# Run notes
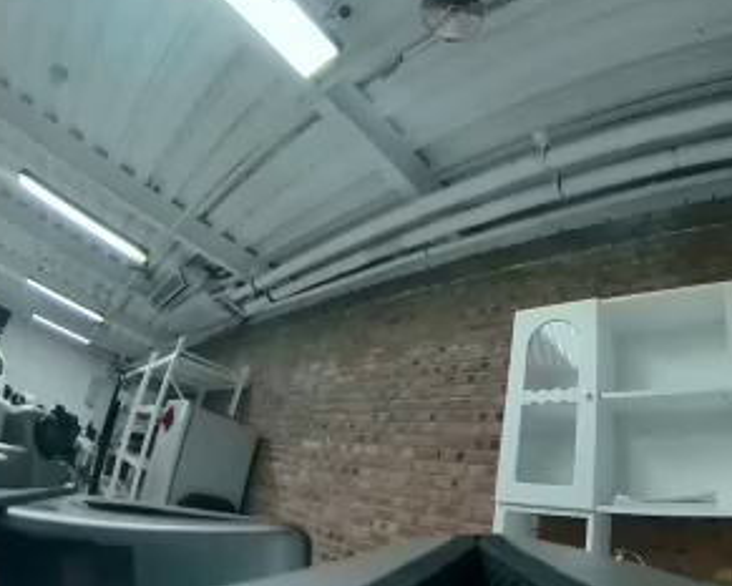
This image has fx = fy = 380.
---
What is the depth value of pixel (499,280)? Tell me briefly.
Depth: 1.81 m.
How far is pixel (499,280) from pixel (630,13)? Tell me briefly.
Just about 1.30 m.
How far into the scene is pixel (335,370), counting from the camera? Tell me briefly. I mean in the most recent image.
Roughly 2.43 m.
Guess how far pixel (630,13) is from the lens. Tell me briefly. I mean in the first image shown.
That's 1.08 m.
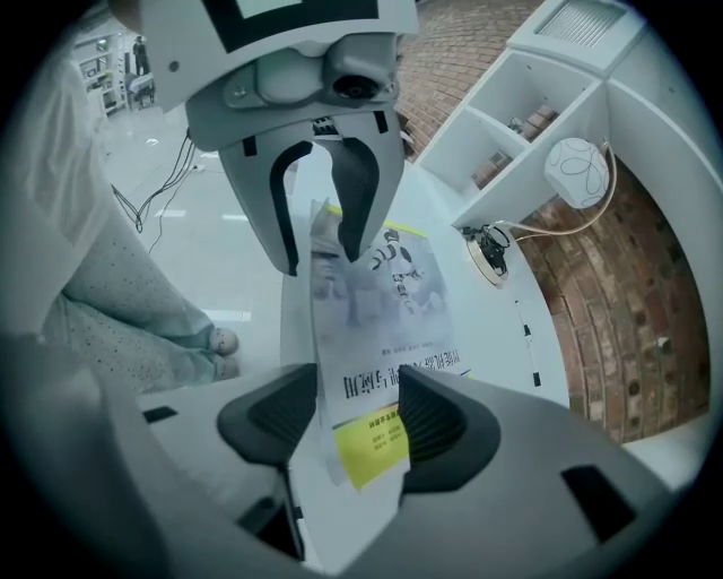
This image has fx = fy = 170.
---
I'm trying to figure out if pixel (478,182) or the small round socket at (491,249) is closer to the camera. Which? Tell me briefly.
The small round socket at (491,249) is the nearer one.
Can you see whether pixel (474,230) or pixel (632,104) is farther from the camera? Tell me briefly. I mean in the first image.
Pixel (474,230) is the more distant one.
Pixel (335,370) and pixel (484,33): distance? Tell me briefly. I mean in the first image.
My estimate is 1.98 m.
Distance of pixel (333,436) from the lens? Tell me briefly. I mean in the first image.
That's 2.14 m.
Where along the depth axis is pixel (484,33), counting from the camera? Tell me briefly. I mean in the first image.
That's 1.40 m.
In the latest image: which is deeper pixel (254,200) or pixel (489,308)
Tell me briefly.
Pixel (489,308) lies farther out.
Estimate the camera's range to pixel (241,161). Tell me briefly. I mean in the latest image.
Close to 0.06 m.
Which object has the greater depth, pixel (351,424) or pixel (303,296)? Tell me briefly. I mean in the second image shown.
Pixel (303,296), I'd say.
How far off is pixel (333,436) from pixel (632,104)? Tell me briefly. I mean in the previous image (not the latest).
Approximately 2.28 m.
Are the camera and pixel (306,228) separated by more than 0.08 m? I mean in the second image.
yes
